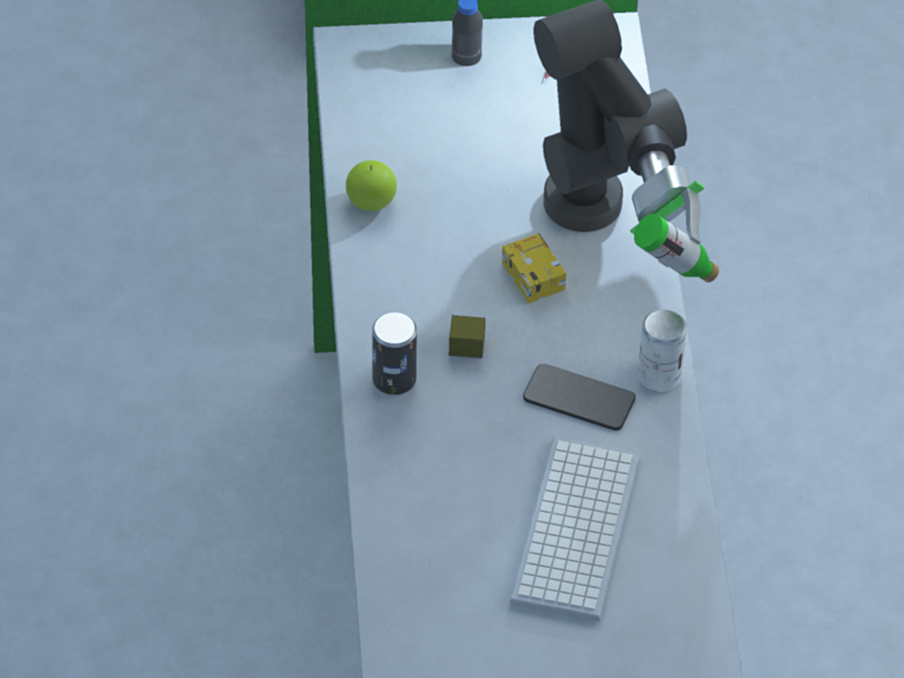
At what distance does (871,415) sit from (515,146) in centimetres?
116.5

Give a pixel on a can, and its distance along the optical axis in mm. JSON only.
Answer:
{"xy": [662, 350], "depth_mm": 5065}

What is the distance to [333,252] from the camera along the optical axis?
5.312 meters

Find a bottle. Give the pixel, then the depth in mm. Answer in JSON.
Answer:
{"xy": [674, 248], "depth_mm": 5018}

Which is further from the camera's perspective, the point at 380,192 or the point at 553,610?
the point at 380,192

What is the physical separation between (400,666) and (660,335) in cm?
64.3

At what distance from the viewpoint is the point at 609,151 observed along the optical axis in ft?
17.239

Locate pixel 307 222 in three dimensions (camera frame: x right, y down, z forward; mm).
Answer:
(-276, -223, 6579)

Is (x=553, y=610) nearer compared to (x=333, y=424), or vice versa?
(x=553, y=610)

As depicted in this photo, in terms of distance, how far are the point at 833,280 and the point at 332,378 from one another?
97.3 cm

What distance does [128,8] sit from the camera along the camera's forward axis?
6933mm

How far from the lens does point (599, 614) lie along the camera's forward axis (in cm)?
487.4

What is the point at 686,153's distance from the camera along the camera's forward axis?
6.706 metres

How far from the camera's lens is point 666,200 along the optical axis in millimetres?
5111

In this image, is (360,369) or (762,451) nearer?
(360,369)

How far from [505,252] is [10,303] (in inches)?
58.42

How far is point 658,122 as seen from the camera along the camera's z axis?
204.44 inches

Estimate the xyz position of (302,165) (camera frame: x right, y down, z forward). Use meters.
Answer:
(-0.290, -0.336, 6.671)

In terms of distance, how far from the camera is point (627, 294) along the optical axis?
5267 mm
